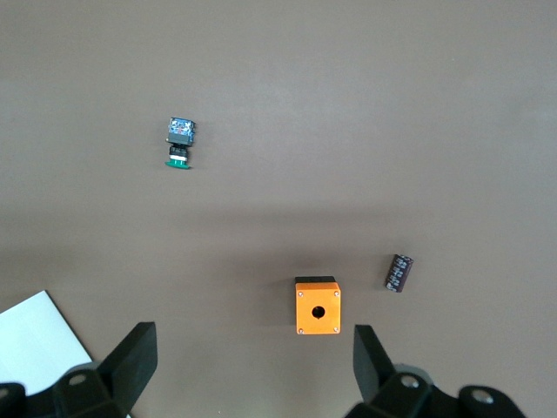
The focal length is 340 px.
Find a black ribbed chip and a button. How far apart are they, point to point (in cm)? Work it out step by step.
Black ribbed chip: pixel (398, 273), depth ≈ 57.7 cm
Button: pixel (180, 143), depth ≈ 54.0 cm
Gap across the image ≈ 42.2 cm
Depth gap = 57.7 − 54.0 = 3.7 cm
Distance = √(gap across the image² + depth gap²) = √(42.2² + 3.7²) = 42.4 cm
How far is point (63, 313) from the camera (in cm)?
61.5
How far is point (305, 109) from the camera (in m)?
0.556
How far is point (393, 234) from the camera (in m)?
0.591
